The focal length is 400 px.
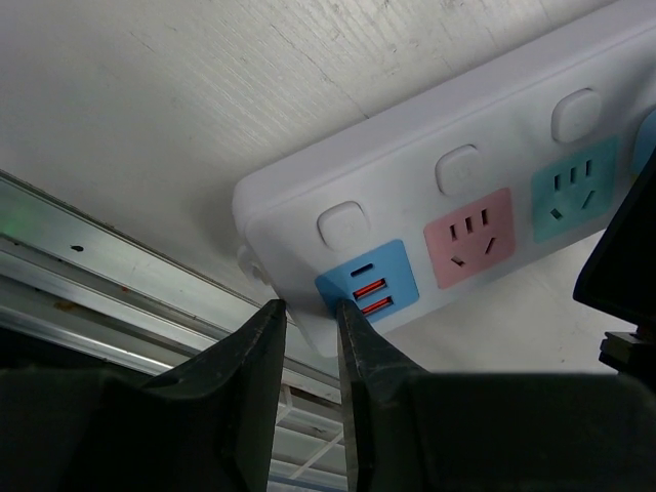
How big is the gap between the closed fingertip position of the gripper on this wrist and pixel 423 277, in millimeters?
45

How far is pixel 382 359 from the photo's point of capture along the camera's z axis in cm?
9.0

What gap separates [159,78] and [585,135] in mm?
137

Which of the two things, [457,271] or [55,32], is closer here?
[55,32]

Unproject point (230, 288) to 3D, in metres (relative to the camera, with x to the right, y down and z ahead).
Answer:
(-0.039, 0.017, 0.175)

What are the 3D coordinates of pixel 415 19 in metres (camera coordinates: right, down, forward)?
(0.031, -0.074, 0.128)

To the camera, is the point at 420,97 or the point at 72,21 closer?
the point at 72,21

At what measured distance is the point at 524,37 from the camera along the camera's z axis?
0.140 m

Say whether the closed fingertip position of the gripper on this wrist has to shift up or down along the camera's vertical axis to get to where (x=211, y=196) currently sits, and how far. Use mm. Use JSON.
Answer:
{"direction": "up", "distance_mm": 36}

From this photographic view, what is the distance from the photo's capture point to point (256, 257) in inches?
5.26

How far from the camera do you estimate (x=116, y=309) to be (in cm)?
17.5

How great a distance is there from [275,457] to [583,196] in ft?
0.760

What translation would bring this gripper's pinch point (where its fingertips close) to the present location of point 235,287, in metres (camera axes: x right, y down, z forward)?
(-0.032, 0.000, 0.026)

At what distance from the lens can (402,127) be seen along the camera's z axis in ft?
0.406

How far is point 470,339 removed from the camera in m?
0.239

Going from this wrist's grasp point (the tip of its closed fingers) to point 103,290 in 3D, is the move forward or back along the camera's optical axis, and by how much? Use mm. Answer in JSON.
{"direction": "forward", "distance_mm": 20}

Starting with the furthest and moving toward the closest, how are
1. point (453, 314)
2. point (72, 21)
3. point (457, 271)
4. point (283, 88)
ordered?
point (453, 314), point (457, 271), point (283, 88), point (72, 21)

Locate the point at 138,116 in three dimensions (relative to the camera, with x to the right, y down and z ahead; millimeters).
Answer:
(-57, -42, 125)

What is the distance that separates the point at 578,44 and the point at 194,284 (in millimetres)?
161

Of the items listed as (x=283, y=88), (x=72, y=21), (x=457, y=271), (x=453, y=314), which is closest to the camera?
(x=72, y=21)

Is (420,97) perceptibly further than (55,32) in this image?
Yes

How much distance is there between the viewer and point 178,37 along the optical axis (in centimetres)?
11.5

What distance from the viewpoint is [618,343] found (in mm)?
137

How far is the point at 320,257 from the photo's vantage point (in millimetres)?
135

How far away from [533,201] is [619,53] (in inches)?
1.94

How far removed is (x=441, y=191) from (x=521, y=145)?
29 mm

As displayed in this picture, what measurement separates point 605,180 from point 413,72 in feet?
0.266
